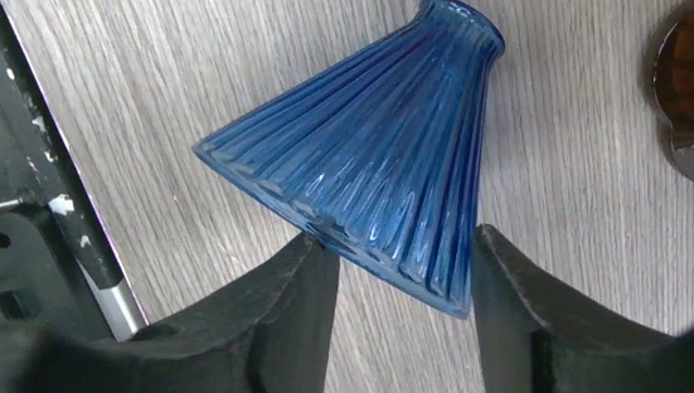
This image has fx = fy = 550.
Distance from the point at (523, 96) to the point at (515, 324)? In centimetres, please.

~13.5 cm

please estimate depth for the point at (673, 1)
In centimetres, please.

~17.7 cm

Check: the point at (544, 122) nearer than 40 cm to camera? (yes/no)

yes

